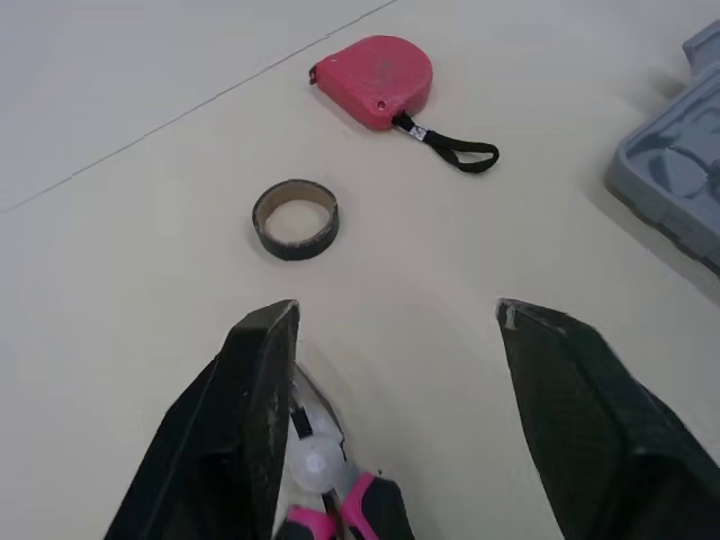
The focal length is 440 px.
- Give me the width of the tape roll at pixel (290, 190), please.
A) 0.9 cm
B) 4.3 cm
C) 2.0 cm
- B)
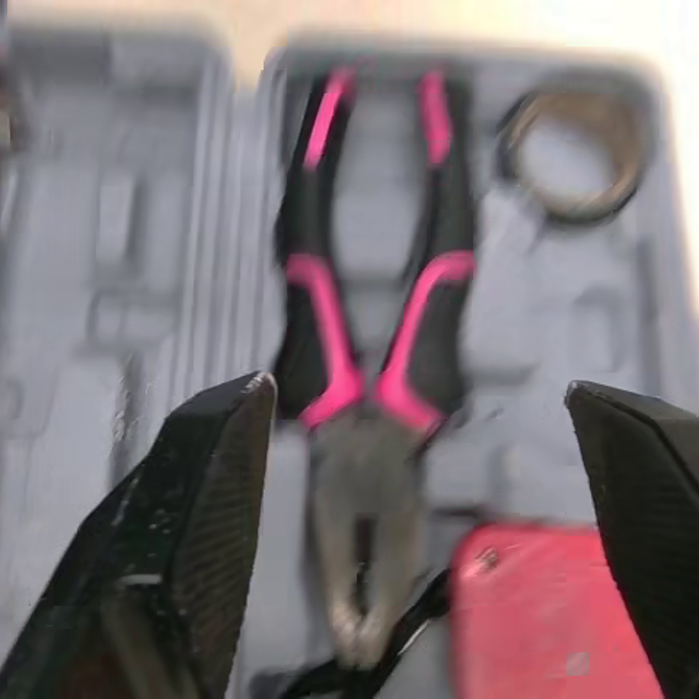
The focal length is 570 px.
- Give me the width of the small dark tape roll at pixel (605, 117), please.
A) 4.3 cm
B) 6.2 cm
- A)
